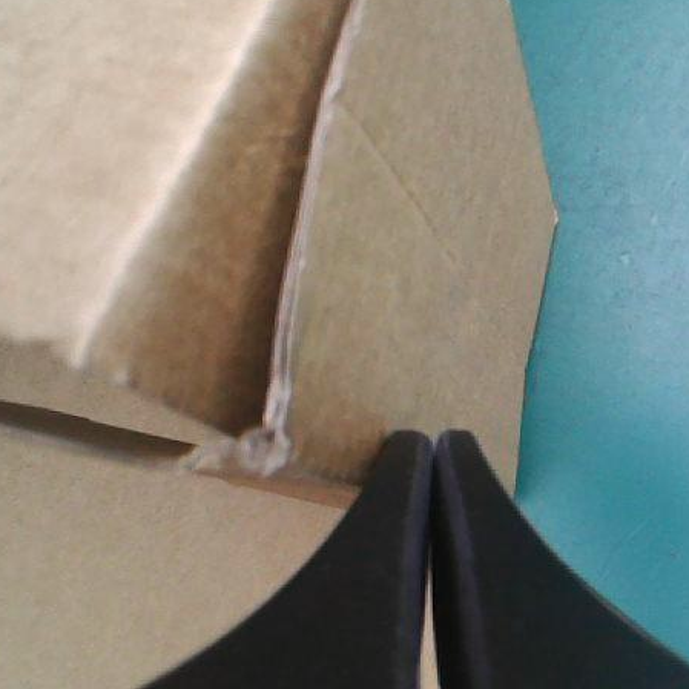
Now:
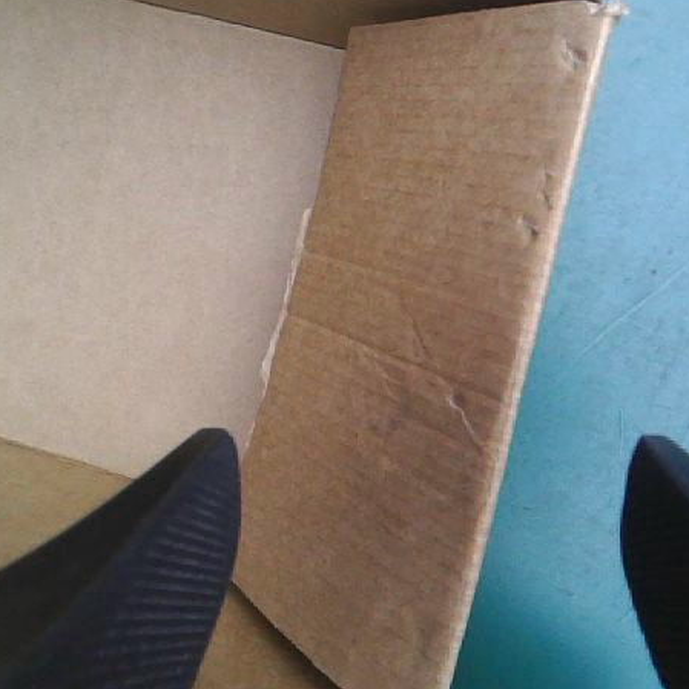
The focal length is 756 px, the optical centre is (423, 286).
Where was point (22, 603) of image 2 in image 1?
on the gripper
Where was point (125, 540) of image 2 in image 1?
on the gripper
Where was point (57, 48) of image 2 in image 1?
out of view
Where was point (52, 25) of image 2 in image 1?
out of view
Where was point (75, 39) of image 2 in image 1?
out of view
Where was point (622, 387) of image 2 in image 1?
out of view
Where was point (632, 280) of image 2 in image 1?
out of view
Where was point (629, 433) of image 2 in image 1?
out of view
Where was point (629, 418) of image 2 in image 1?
out of view
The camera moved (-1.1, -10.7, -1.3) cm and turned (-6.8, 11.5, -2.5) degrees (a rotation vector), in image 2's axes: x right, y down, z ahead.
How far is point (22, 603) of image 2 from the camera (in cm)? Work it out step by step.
In image 1: it moves with the camera, so can't triangulate
Depth ≈ 7.2 cm
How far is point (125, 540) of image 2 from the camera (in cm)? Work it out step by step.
In image 1: it moves with the camera, so can't triangulate
Depth ≈ 8.4 cm
